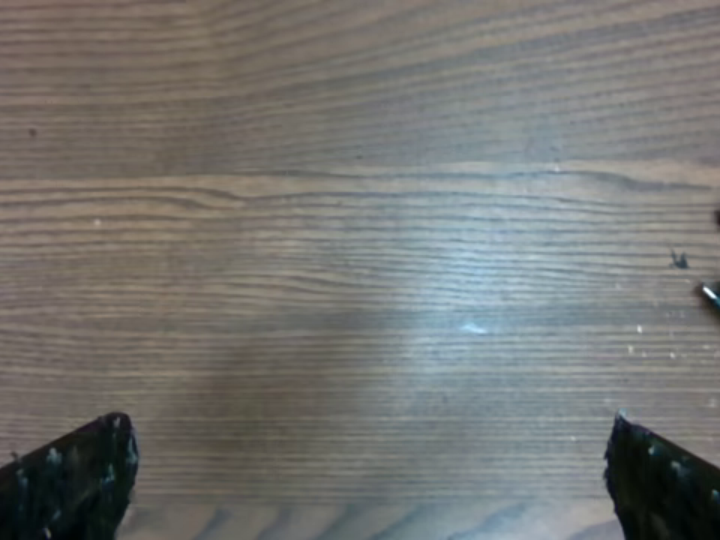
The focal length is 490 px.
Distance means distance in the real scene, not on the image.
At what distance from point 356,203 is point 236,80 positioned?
9.1 centimetres

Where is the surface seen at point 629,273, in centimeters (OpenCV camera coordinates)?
(13.2, 0.2, 23.2)

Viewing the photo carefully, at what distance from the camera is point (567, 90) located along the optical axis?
0.801 feet

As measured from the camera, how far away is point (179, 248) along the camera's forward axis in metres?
0.246

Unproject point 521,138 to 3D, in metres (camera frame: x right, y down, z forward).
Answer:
(0.082, -0.066, 0.243)

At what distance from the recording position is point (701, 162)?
0.775 feet

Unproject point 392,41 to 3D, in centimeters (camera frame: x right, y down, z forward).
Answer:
(1.7, -11.9, 25.2)

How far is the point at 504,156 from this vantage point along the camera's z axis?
0.242 meters

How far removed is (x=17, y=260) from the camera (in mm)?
250

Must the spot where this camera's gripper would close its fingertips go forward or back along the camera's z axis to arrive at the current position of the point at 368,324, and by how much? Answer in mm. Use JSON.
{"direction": "forward", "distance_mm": 141}

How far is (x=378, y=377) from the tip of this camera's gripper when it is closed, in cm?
14.0

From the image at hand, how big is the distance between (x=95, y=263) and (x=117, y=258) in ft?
0.038

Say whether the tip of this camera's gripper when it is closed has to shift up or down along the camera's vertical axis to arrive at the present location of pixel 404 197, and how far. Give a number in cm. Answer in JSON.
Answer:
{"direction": "up", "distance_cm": 7.0}

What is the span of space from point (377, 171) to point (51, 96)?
0.175m

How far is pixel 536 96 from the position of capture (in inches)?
9.64

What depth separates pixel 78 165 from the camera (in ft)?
0.833

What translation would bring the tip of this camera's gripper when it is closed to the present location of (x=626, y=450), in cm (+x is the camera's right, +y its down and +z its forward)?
(4.6, 0.0, -0.8)

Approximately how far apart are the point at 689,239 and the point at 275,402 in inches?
8.57

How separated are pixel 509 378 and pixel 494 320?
0.029 m

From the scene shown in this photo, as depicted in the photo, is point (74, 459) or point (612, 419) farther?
point (612, 419)

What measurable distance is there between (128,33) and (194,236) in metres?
0.116

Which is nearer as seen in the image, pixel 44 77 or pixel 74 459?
pixel 74 459

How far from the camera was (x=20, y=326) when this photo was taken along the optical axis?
0.246 meters

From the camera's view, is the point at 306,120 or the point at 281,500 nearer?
the point at 281,500

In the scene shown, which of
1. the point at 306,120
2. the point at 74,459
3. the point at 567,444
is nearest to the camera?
the point at 74,459

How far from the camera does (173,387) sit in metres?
0.238

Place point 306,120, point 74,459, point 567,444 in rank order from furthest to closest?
point 306,120, point 567,444, point 74,459
